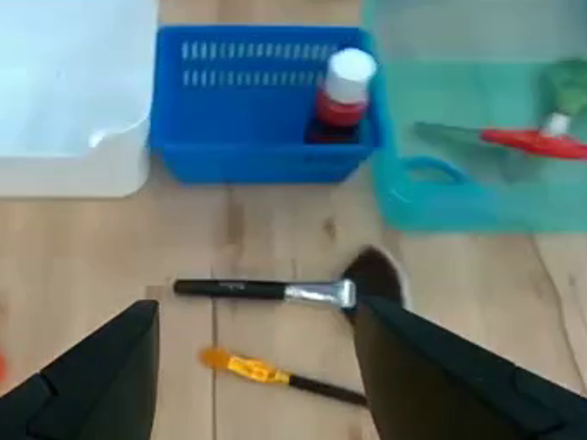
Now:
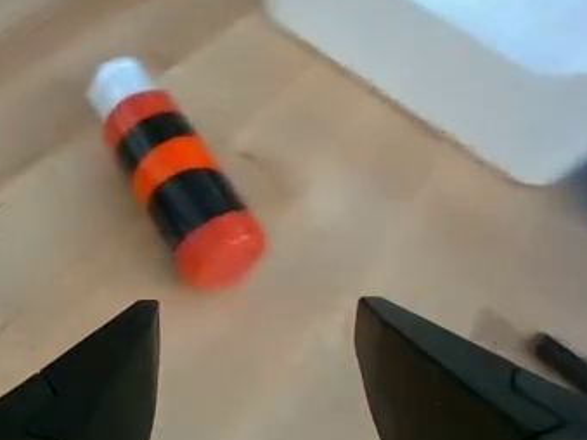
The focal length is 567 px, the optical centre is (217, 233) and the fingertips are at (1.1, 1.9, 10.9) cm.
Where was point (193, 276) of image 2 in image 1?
out of view
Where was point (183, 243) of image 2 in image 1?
out of view
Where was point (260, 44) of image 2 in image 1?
out of view
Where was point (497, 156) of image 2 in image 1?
[104, 193]
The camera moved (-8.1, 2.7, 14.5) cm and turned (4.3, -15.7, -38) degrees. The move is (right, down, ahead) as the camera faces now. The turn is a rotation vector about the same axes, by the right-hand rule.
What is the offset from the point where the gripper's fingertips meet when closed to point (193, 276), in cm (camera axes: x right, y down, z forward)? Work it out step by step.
Match in image 1: out of view, so can't triangulate
Estimated depth ≈ 20.2 cm
Right of the camera = (x - centre x) · depth / focal length = (193 - 217) · 20.2 / 567 = -0.9 cm
Down from the camera = (y - centre y) · depth / focal length = (276 - 233) · 20.2 / 567 = 1.5 cm
From the fingertips = (right, down, depth) - fingertips = (-0.9, 1.5, 20.2) - (1.1, 1.9, 10.9) = (-2.0, -0.4, 9.3) cm
Between the fingers? no
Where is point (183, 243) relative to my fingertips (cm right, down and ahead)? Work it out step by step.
Match in image 1: out of view, so can't triangulate
Estimated depth ≈ 19.7 cm
Right of the camera = (x - centre x) · depth / focal length = (183 - 217) · 19.7 / 567 = -1.2 cm
Down from the camera = (y - centre y) · depth / focal length = (243 - 233) · 19.7 / 567 = 0.3 cm
From the fingertips = (right, down, depth) - fingertips = (-1.2, 0.3, 19.7) - (1.1, 1.9, 10.9) = (-2.3, -1.6, 8.8) cm
Between the fingers? no
